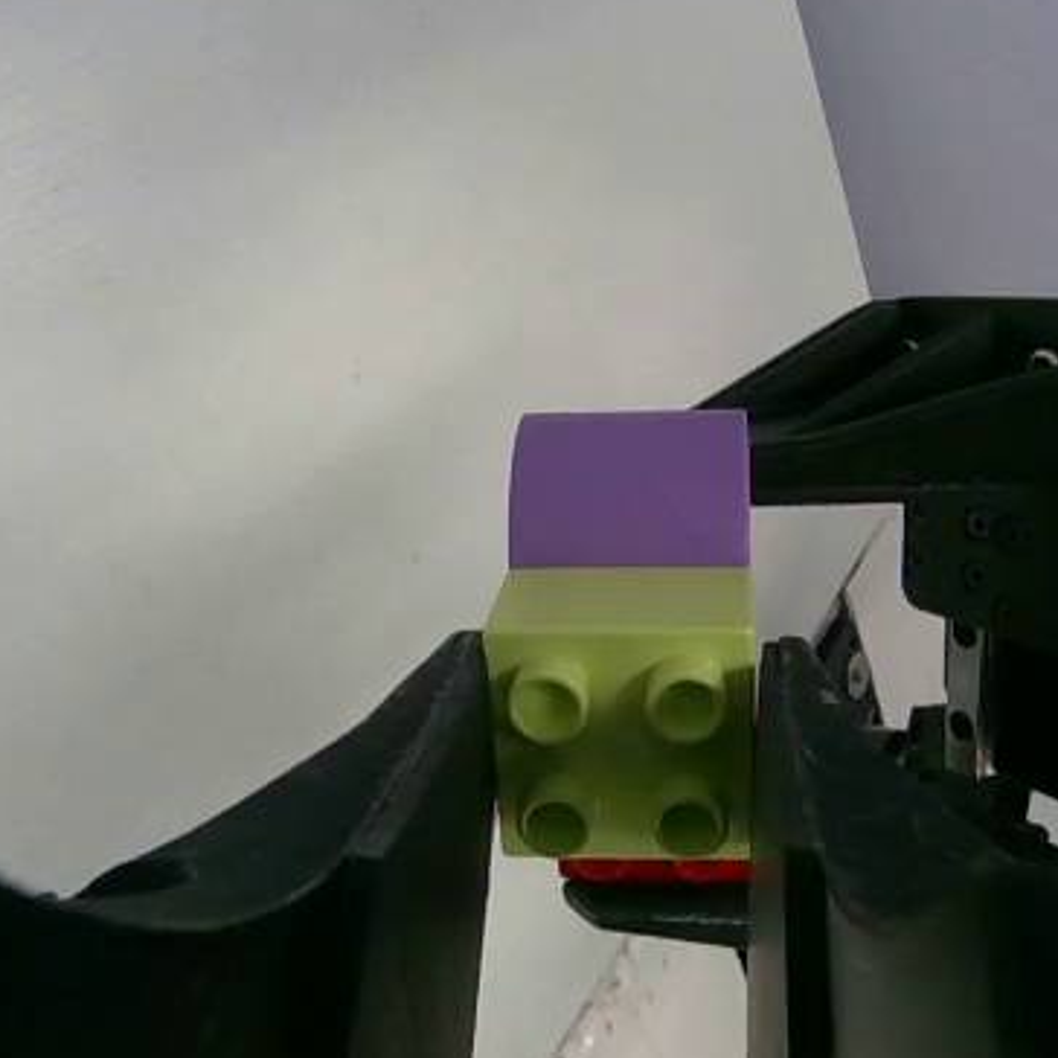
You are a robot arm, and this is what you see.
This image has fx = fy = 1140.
Operator: How much jaw opening does the purple lego require?
Robot: About 20 millimetres
Operator: How far is the purple lego from me, looking through this camera?
Robot: About 147 millimetres
